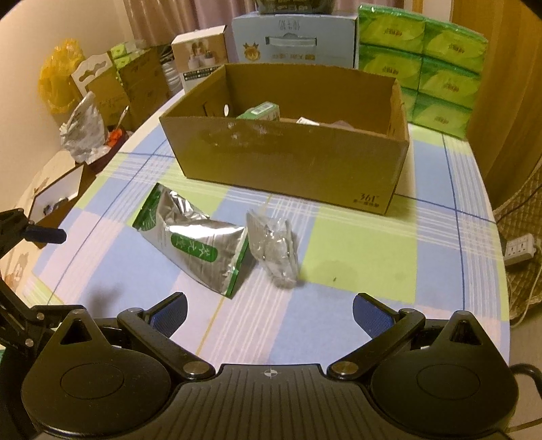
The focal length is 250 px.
depth difference (the pale blue carton at (295,41) farther than the open cardboard box at (288,159)) ... 11.5 centimeters
est. distance the spot at (339,421) to the pale blue carton at (295,41) ... 59.4 centimeters
depth reading for the spot at (292,37) ... 42.5 centimeters
nearest to cam (the spot at (316,291)|the green carton at (261,112)) ... the spot at (316,291)
the spot at (416,285) z-depth ... 27.4 centimeters
the spot at (104,412) depth estimate ... 3.4 centimeters
